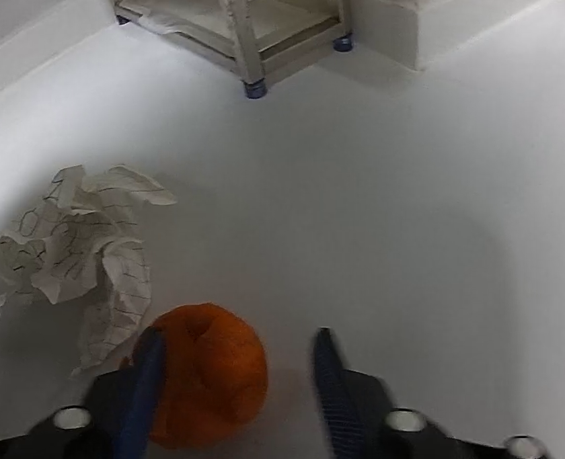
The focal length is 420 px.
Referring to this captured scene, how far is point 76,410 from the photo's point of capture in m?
0.072

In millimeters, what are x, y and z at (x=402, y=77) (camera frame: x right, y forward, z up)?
(70, 219, 86)

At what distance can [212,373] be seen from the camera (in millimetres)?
101

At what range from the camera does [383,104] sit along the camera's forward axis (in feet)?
0.677

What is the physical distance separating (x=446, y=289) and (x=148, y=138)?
6.60 inches

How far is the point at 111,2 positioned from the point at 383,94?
0.271 meters

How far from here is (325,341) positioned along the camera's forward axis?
0.110m

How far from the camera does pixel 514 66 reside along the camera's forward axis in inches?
8.64

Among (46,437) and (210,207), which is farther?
(210,207)

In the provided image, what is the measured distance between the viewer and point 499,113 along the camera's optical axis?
0.194 meters

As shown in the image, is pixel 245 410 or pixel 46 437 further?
pixel 245 410

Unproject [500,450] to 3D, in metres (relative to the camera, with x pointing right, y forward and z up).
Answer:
(0.048, 0.070, -0.046)

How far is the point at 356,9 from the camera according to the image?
0.221 m

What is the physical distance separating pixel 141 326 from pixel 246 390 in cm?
6.3

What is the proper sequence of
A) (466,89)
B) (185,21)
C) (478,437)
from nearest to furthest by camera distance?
(478,437) < (466,89) < (185,21)

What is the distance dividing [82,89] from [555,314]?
1.024ft

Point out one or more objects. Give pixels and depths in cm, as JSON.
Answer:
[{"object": "orange peel", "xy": [212, 384], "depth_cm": 10.0}]

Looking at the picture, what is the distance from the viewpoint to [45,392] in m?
0.133
